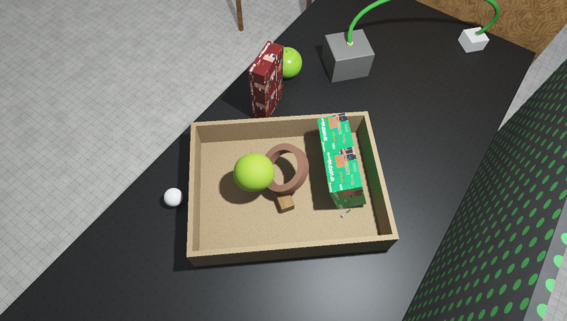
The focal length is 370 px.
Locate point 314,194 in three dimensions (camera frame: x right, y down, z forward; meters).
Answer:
(0.069, 0.077, 0.827)

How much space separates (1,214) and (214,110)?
4.197 ft

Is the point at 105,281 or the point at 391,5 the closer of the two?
the point at 105,281

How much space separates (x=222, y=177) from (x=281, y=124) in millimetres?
180

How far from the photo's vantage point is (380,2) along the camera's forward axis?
879 mm

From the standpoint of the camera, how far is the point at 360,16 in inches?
35.34

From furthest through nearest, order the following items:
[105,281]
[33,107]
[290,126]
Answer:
[33,107] → [290,126] → [105,281]

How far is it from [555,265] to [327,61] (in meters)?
0.68

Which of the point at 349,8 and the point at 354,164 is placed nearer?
the point at 354,164

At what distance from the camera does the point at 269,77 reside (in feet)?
2.63

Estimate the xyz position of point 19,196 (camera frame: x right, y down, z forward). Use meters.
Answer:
(-1.161, 0.157, 1.637)

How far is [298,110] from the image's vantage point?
941 millimetres

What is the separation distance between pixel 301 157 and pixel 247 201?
160mm

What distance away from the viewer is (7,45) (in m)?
2.07

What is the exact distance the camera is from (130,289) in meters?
0.72

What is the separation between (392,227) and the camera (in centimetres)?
71.9

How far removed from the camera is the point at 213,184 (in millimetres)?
834
